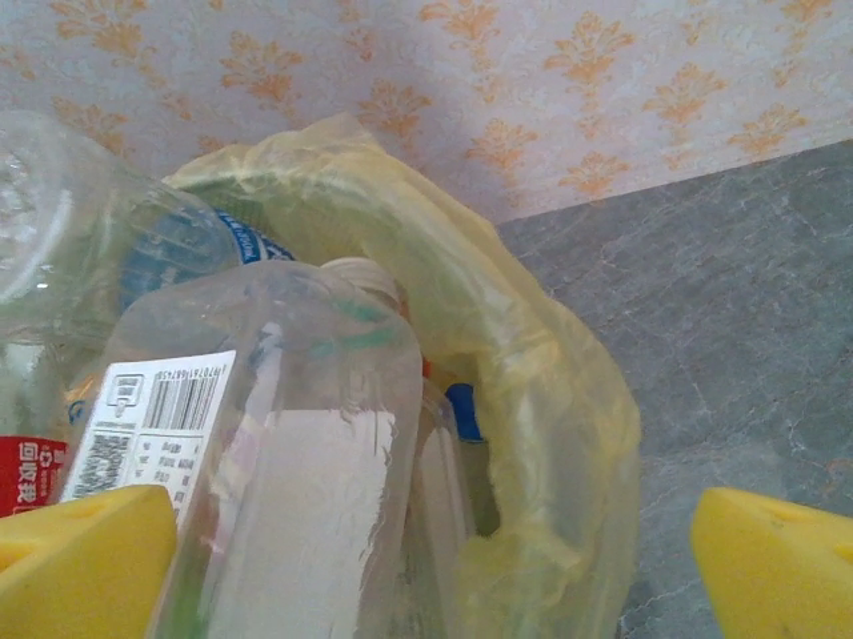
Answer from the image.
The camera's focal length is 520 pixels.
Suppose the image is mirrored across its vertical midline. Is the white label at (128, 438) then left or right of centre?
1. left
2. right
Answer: 2
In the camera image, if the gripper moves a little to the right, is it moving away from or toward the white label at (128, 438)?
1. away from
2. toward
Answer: 1
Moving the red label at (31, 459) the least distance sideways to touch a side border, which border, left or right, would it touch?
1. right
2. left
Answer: 2
